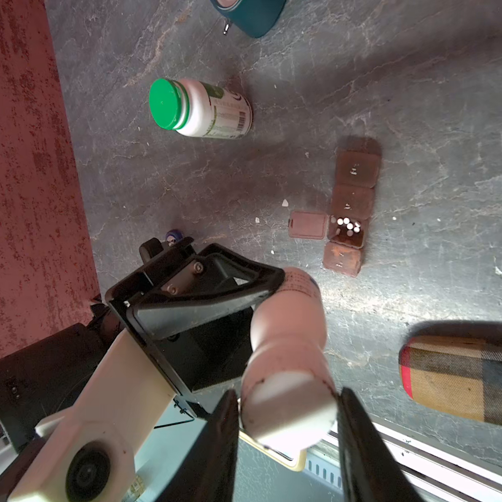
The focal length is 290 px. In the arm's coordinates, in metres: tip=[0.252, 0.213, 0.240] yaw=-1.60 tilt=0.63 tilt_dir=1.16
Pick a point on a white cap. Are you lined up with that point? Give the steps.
White cap: pixel (286, 407)
Where the gripper would land if it went straight down: (280, 408)
Offset right in the picture ≈ 0.004 m
Offset up in the picture ≈ 0.004 m
Picture right, in the arm's axes = (cos(yaw), sin(yaw)) = (cos(-1.60), sin(-1.60)) = (-0.029, -1.000)
Picture up, in the arm's axes = (-sin(yaw), cos(yaw)) = (1.000, -0.029)
Move = offset right · picture right + offset up · picture up = 0.004 · (-0.029, -1.000) + 0.004 · (1.000, -0.029) = (0.004, -0.004) m
Target = tip + move = (0.252, 0.213) + (0.004, -0.004) = (0.256, 0.209) m
Distance to move = √(0.004² + (-0.004)²) = 0.006 m
Lined up (within 0.02 m)? 0.006 < 0.02, so yes
